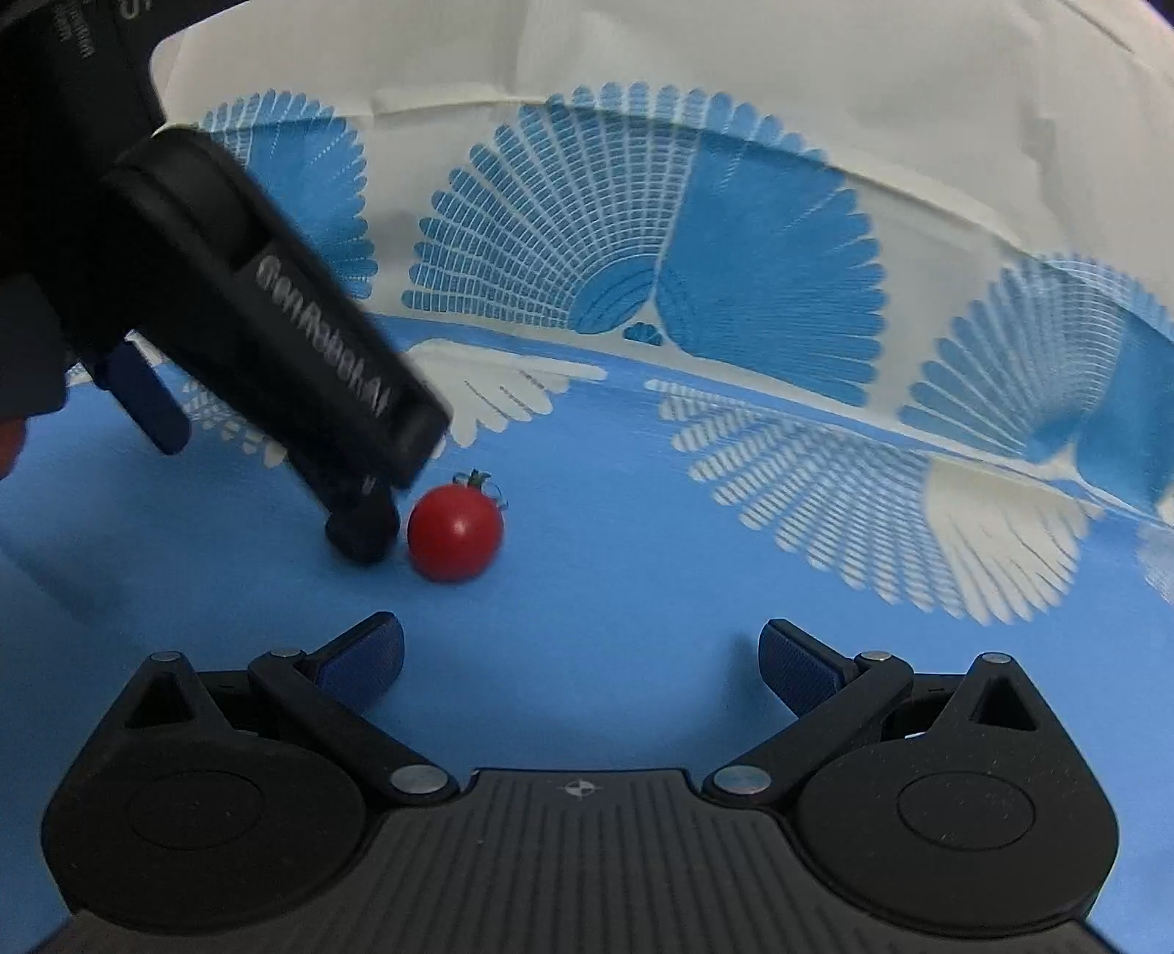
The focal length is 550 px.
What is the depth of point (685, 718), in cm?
14.1
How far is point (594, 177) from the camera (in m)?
0.260
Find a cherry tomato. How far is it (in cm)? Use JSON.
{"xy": [454, 525], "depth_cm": 16.9}
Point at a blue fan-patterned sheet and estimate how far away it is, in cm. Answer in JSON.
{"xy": [642, 289], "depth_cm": 28.4}
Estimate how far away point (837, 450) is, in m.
0.250
